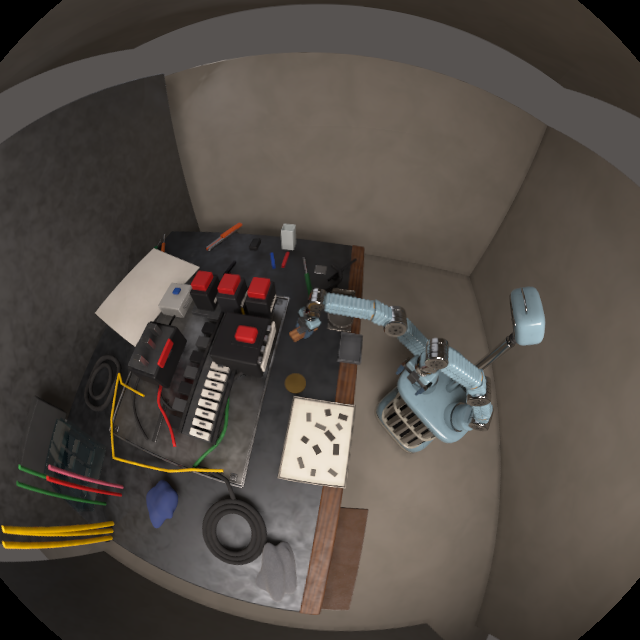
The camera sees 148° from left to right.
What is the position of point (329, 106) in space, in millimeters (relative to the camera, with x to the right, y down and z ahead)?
(70, -1576, 1349)

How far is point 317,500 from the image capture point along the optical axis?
728 mm

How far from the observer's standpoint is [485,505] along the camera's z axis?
3.874ft

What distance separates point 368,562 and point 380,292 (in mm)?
2194

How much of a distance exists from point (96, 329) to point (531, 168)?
344.8 centimetres

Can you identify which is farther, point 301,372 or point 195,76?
point 195,76

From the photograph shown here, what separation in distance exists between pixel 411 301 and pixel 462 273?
2.910 ft

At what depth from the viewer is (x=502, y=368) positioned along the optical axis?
1681 millimetres

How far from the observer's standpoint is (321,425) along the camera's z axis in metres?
0.88

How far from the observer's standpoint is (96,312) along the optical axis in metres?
1.03

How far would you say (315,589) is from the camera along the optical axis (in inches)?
19.99

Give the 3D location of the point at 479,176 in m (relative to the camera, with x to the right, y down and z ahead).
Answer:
(1.349, -1.213, 1.541)

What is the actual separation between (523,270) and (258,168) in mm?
2426

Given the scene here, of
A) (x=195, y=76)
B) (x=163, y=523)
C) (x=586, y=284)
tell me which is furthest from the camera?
(x=195, y=76)

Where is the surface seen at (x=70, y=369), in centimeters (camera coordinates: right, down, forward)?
(-141.7, 28.1, 87.3)

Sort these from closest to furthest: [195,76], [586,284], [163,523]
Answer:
[163,523], [586,284], [195,76]

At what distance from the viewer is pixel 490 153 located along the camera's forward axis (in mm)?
1341

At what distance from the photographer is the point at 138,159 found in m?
1.08

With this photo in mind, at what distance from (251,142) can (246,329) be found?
172.5cm

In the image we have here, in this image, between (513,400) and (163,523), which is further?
(513,400)

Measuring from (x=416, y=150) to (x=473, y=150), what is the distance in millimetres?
488

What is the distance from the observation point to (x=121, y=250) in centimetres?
120.3

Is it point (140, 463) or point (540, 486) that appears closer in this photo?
point (140, 463)
